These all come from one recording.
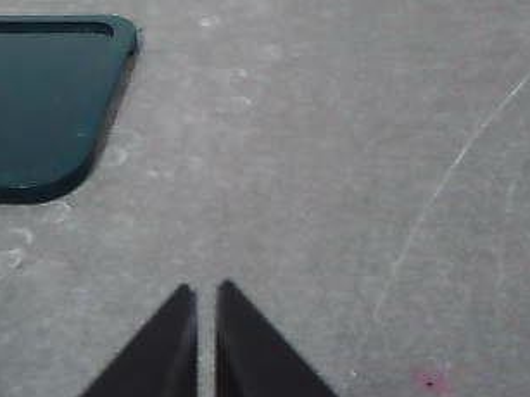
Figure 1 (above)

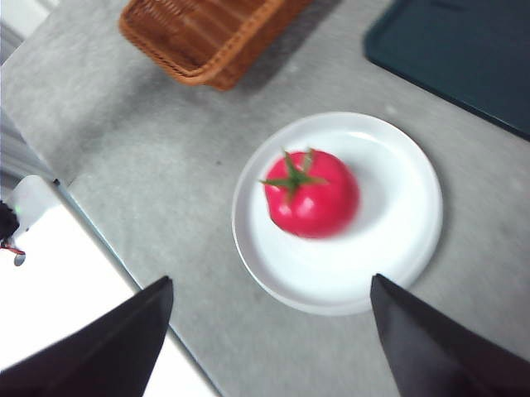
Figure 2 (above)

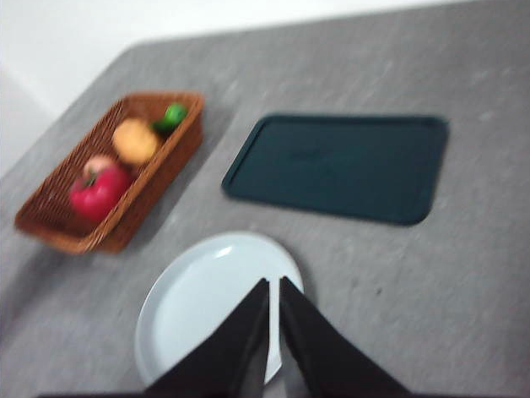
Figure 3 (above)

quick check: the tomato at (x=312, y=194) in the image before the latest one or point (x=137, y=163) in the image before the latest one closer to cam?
the tomato at (x=312, y=194) in the image before the latest one
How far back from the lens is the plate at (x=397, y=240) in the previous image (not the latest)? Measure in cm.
about 31.6 cm
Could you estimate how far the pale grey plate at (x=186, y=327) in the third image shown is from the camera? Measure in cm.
about 41.0 cm
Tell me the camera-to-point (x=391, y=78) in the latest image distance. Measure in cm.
about 53.9 cm
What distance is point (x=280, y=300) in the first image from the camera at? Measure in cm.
about 28.1 cm
